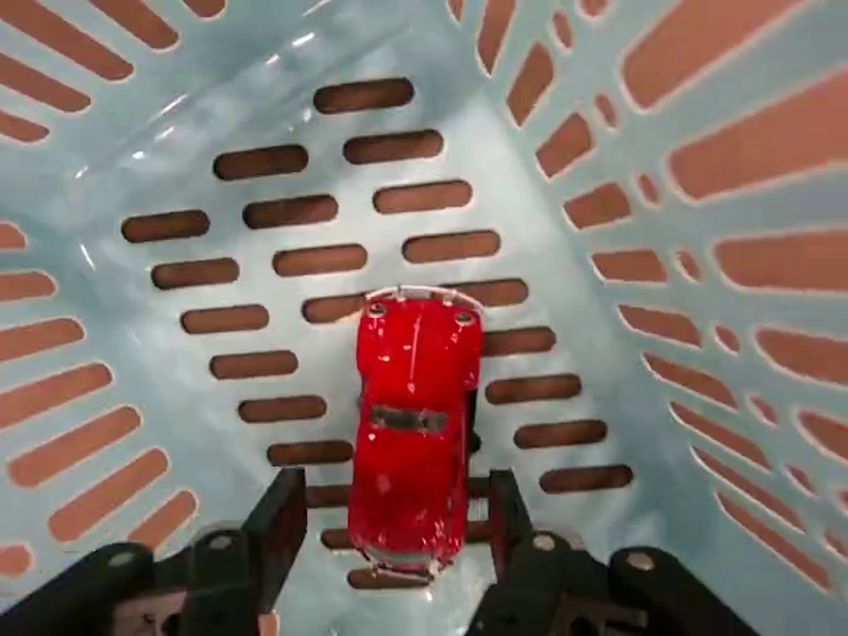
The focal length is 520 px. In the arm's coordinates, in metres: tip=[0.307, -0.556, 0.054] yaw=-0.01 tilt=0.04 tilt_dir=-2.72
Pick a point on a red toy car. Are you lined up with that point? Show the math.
Red toy car: pixel (412, 432)
Going straight down, the gripper lands at: (402, 475)
Offset right in the image ~ 0.003 m
Offset up in the image ~ 0.014 m
Image right, in the arm's axes = (cos(yaw), sin(yaw)) = (cos(-0.01), sin(-0.01)) = (1.000, -0.010)
Image up, in the arm's axes = (-sin(yaw), cos(yaw)) = (0.010, 1.000)
Move = offset right * image right + offset up * image up = 0.003 * (1.000, -0.010) + 0.014 * (0.010, 1.000) = (0.003, 0.014) m
New position = tip + move = (0.307, -0.556) + (0.003, 0.014) = (0.310, -0.542) m
Distance to move = sqrt(0.003**2 + 0.014**2) = 0.014 m
Lined up (within 0.02 m)? 0.014 < 0.02, so yes
